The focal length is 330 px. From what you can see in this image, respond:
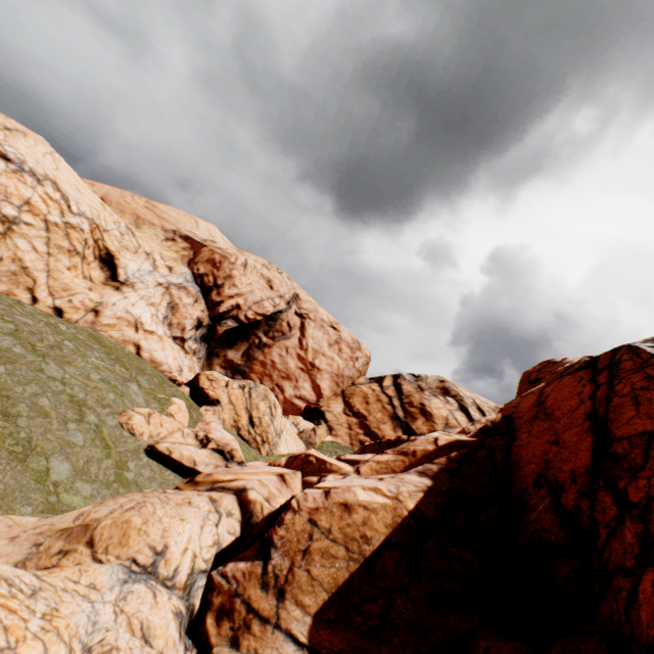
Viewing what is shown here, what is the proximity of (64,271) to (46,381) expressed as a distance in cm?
1311

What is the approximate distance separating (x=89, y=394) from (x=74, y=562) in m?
10.6

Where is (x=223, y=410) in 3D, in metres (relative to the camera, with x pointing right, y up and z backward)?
(-8.22, -6.60, -25.91)

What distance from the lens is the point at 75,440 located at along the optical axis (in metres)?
14.2

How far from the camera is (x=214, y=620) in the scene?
921 centimetres

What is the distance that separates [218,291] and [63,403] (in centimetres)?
2263

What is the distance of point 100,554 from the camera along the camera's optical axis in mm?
9125

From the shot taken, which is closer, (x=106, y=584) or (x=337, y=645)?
(x=106, y=584)

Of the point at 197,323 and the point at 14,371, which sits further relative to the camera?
the point at 197,323

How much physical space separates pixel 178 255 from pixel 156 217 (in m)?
8.79

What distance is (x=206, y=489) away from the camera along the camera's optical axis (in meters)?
15.4

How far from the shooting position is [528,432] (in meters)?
15.0

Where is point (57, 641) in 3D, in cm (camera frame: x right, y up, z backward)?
(-398, -464, -483)

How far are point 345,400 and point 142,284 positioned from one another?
26339mm

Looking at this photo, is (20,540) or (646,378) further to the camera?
(646,378)

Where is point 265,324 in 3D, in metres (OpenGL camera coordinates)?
(-7.83, 0.32, -41.41)

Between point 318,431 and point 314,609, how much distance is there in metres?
26.3

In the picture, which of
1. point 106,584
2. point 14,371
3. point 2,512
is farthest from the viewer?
point 14,371

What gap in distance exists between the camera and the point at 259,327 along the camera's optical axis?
41031 mm

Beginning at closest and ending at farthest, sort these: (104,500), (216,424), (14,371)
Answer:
(104,500)
(14,371)
(216,424)

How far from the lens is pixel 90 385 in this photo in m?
17.9

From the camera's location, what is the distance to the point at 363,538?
11289 mm

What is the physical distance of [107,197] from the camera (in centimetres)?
4078
